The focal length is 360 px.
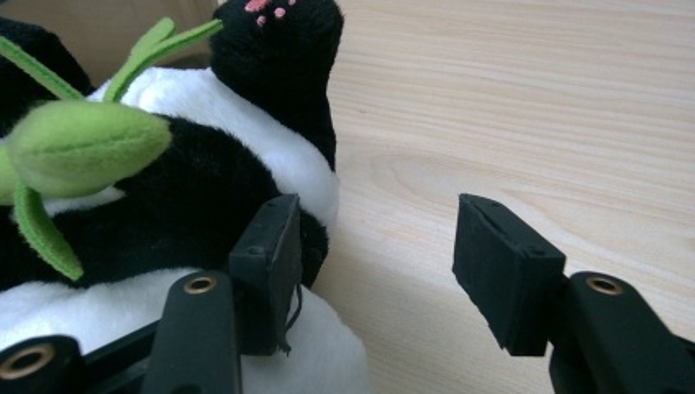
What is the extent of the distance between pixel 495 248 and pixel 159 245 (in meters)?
0.086

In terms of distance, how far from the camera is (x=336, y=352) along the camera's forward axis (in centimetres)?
9.5

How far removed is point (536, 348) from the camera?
0.240 ft

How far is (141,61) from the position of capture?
8.6cm

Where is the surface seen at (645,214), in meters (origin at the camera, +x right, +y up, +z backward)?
(0.158, -0.009, -0.187)

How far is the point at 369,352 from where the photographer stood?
0.163m

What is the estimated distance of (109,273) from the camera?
0.092m

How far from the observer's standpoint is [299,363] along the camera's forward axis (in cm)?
7.2

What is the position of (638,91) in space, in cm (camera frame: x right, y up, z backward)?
(19.9, 7.2, -24.1)

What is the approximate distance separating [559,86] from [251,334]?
27.2 cm

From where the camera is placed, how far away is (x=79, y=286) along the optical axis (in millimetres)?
90

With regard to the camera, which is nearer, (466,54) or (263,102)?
(263,102)

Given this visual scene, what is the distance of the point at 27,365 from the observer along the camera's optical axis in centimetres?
4.9

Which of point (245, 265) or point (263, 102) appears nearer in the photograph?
point (245, 265)

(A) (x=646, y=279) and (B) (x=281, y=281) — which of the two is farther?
(A) (x=646, y=279)

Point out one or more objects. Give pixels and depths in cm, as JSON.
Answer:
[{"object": "panda", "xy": [189, 189], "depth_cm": 9.1}]

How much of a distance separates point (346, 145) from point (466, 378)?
0.153m

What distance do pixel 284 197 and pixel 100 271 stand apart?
5.1 cm
